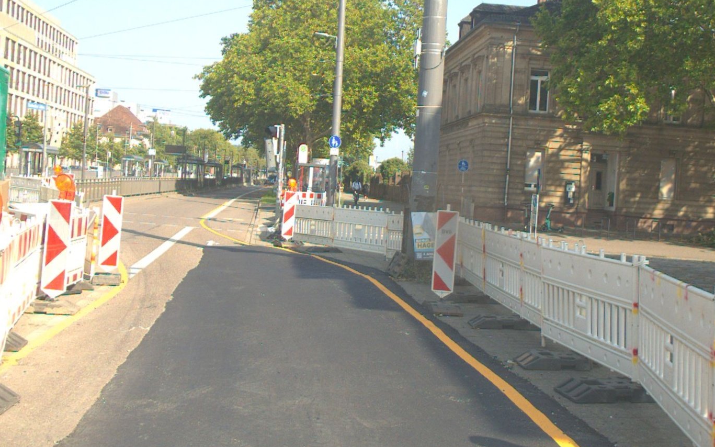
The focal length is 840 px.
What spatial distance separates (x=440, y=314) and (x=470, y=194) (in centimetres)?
3437

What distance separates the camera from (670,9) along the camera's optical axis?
3202cm

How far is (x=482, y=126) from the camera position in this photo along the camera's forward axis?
43.9 metres

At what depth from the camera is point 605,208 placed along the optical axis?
1780 inches

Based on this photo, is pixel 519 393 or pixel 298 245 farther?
pixel 298 245

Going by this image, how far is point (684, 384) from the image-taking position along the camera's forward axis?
4706 millimetres

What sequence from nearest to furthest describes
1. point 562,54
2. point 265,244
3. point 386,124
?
point 265,244, point 562,54, point 386,124

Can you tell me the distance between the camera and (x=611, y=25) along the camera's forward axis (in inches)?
1318

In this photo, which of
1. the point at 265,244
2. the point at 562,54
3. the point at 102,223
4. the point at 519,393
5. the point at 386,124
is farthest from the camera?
the point at 386,124

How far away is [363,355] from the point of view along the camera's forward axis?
7.72 metres

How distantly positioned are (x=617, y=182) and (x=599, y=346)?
38.3 meters

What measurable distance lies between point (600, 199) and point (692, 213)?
15.4 feet

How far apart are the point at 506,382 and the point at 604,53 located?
30.9 m

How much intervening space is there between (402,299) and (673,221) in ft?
121

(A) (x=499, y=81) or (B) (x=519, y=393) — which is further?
(A) (x=499, y=81)

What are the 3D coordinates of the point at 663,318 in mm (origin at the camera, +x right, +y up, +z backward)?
(2272, -672, -6298)

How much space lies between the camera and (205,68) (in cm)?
6352

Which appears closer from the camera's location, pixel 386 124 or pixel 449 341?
pixel 449 341

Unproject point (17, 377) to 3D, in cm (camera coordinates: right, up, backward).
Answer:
(-183, -79, -459)

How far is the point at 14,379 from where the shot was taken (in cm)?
487

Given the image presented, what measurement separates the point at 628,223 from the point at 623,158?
3.24 m

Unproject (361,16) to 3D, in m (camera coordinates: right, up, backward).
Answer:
(0.30, 14.48, -61.57)

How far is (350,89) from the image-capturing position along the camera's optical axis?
191ft
